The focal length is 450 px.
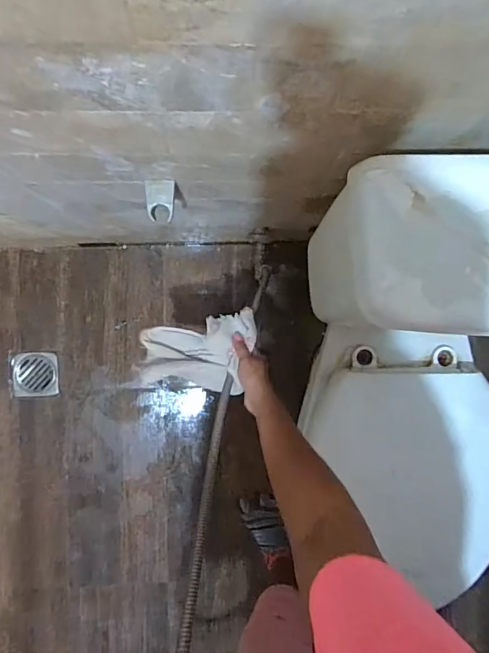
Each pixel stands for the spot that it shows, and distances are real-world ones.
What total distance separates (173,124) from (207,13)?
0.158 metres

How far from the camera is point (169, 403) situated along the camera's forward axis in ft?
3.713

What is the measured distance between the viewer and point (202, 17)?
271 millimetres

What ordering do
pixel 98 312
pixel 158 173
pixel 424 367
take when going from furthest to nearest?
pixel 98 312
pixel 424 367
pixel 158 173

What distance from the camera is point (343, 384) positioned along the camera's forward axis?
78.5 centimetres

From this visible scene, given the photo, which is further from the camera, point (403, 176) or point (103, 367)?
point (103, 367)

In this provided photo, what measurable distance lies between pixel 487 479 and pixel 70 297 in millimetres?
974

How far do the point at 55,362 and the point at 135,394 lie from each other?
8.56 inches

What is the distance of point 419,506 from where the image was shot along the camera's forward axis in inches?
29.95

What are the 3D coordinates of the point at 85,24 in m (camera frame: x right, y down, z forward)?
(-0.098, -0.187, 0.276)

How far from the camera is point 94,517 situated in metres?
1.126

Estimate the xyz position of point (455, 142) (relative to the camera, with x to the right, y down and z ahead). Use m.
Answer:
(0.221, -0.193, 0.469)

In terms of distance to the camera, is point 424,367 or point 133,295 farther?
point 133,295

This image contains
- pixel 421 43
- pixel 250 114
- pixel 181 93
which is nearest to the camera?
pixel 421 43

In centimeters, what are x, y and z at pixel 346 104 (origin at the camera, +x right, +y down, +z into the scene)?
(9.0, -19.4, 39.0)

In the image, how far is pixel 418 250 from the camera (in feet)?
1.371

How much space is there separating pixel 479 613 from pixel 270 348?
0.940 m

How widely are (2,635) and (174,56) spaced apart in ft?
4.520

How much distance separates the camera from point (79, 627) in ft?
3.647

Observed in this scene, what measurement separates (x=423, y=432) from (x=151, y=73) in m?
0.691

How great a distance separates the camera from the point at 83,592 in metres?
1.123

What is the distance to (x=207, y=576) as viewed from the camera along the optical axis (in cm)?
113.9

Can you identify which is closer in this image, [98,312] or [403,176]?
[403,176]
